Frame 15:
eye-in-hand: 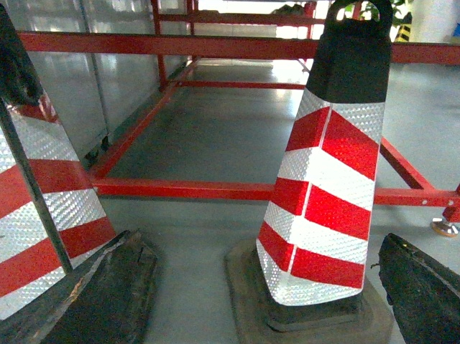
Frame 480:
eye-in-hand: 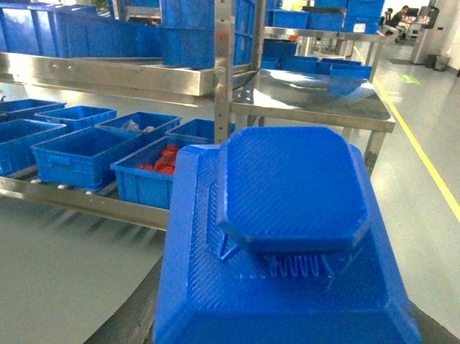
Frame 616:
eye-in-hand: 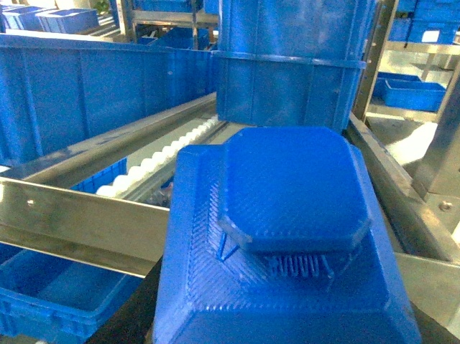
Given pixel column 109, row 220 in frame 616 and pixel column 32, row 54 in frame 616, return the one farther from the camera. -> Pixel column 32, row 54 in frame 616 is further away.
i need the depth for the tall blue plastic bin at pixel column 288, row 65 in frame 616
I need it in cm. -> 66.1 cm or so.
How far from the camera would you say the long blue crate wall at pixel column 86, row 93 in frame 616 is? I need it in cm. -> The depth is 48.1 cm.
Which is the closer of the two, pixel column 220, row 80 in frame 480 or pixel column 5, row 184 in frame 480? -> Pixel column 220, row 80 in frame 480 is the nearer one.
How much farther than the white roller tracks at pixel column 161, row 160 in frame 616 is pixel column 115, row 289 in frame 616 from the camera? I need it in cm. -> Roughly 22.1 cm.
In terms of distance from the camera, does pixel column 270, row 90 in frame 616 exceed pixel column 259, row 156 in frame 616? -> yes
